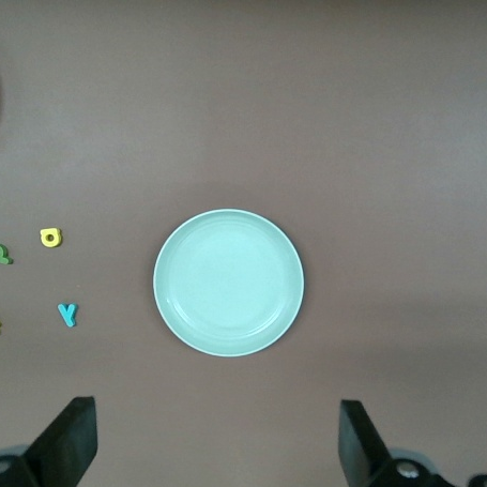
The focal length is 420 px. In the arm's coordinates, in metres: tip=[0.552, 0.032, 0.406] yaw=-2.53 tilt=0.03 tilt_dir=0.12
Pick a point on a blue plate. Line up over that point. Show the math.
Blue plate: pixel (228, 273)
Spot straight below the gripper: (245, 272)
Error right in the picture ≈ -0.024 m
Error up in the picture ≈ -0.001 m
Picture right, in the arm's axes = (cos(yaw), sin(yaw)) = (cos(-2.53), sin(-2.53)) = (-0.819, -0.574)
Picture up, in the arm's axes = (-sin(yaw), cos(yaw)) = (0.574, -0.819)
Move = error right * picture right + error up * picture up = -0.024 * (-0.819, -0.574) + (-0.001) * (0.574, -0.819) = (0.019, 0.015) m
Goal = tip + move = (0.552, 0.032) + (0.019, 0.015) = (0.571, 0.047) m
Distance to move = sqrt(0.019^2 + 0.015^2) = 0.024 m
Already lined up (within 0.02 m)? 0.024 >= 0.02, so no
